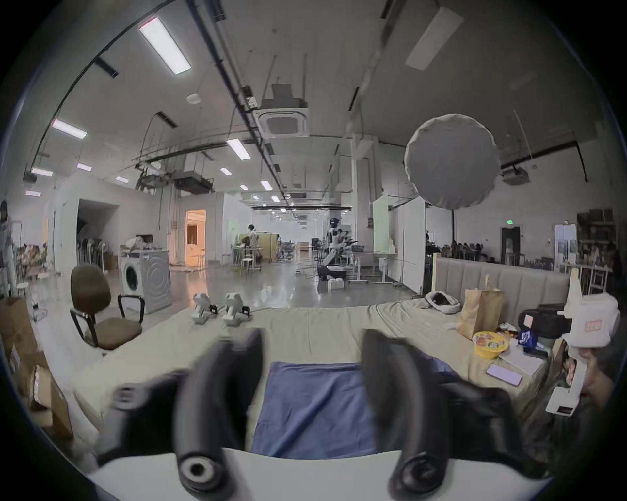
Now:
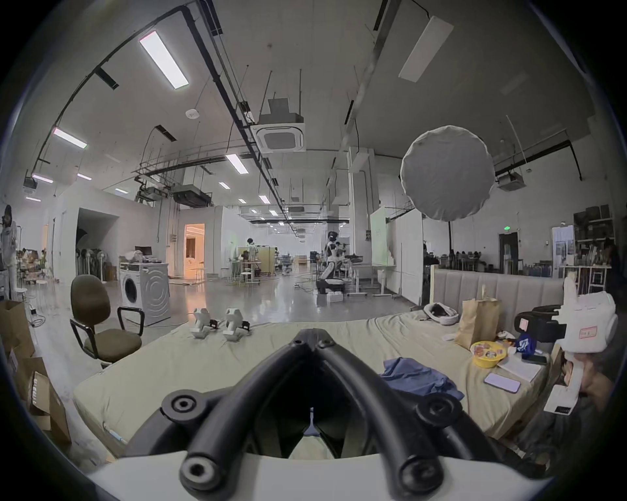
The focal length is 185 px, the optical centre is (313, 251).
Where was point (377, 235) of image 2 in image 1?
[379, 222]
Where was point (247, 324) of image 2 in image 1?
[247, 309]
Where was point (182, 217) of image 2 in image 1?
[183, 203]
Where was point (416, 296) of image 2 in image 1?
[417, 284]
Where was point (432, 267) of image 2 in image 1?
[434, 255]
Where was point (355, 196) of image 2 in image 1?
[357, 183]
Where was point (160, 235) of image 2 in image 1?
[161, 223]
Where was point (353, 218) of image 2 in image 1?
[355, 205]
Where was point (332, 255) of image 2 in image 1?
[334, 242]
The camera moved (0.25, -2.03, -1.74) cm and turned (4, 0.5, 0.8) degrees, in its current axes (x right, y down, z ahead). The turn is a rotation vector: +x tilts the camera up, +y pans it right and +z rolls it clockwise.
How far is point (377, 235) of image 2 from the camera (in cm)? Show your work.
Same point in image 1: (379, 222)
Lens distortion: small
Without the rotation = (379, 222) rotated by (-4, -0.5, -0.8) degrees = (376, 234)
Parallax in x = 376 - 377 = -1 px, too small to triangulate
Depth by eye ≈ 477.0 cm
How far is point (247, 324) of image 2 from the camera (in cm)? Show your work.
Same point in image 1: (247, 309)
Lens distortion: too large to triangulate
Depth by eye ≈ 109.3 cm
